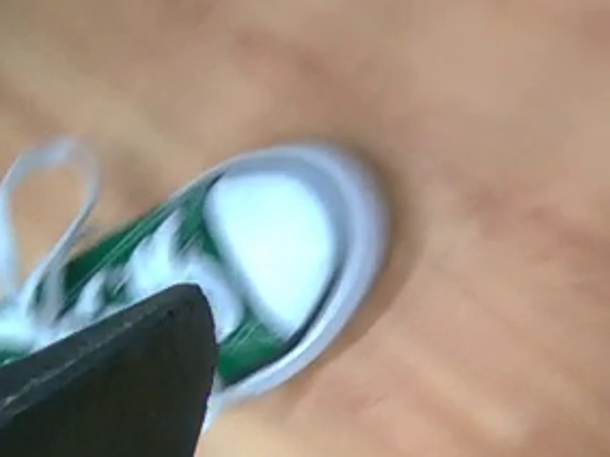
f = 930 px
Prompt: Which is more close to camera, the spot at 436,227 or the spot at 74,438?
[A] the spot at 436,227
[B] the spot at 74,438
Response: [B] the spot at 74,438

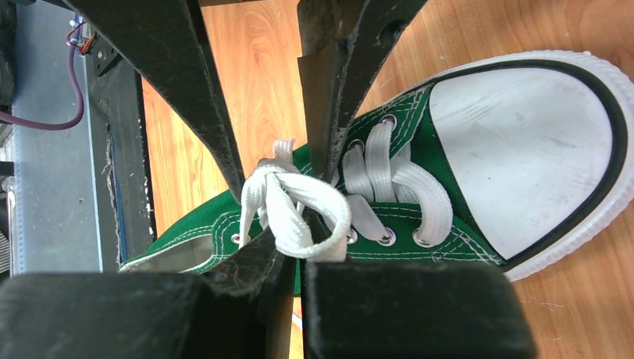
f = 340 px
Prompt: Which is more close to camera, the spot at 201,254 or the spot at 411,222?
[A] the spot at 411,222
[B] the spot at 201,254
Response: [A] the spot at 411,222

